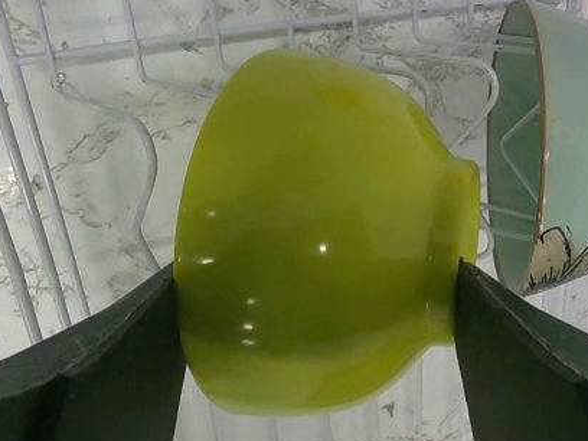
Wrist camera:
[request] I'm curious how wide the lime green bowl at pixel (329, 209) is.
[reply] 0.068 m
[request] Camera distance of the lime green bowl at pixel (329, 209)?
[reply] 0.125 m
